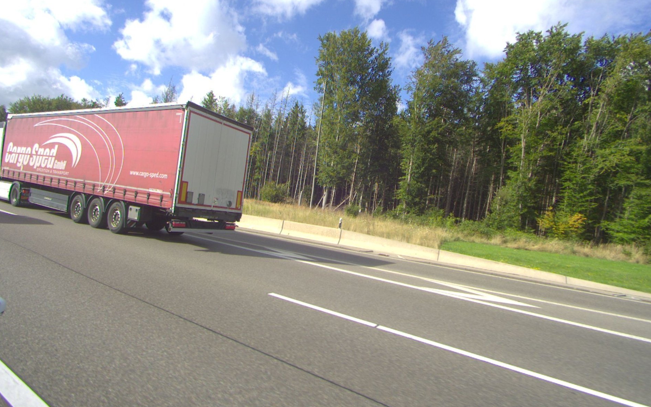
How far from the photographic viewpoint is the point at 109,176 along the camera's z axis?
438 inches

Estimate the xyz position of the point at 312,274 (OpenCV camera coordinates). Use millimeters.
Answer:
(-311, 1687, 8321)

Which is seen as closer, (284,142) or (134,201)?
(134,201)

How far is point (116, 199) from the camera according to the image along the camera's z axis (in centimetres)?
1078

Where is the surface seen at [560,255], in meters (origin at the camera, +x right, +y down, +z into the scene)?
(16.31, 3.47, 23.47)

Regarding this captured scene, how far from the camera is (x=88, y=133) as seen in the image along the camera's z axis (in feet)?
39.9

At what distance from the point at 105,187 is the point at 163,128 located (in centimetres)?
336

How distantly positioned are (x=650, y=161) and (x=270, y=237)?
39.2 m

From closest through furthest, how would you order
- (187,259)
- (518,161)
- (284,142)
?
(187,259), (518,161), (284,142)

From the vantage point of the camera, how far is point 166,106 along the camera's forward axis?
392 inches

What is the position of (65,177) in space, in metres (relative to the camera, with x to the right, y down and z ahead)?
(-9.87, -0.93, 13.00)

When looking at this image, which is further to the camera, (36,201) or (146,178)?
(36,201)

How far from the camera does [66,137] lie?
13.0 metres

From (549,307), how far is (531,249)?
65.3 feet

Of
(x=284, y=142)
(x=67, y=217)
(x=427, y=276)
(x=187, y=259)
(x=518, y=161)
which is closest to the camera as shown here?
(x=187, y=259)

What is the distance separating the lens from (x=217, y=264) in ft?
26.2

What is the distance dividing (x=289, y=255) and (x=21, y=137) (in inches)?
538

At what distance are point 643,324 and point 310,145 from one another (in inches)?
2623

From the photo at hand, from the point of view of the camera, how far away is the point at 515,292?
9.95 m

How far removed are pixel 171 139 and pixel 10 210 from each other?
936 cm

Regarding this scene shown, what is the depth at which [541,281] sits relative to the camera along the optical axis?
513 inches

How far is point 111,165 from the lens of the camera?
11.1m

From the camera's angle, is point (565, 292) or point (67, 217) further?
point (67, 217)
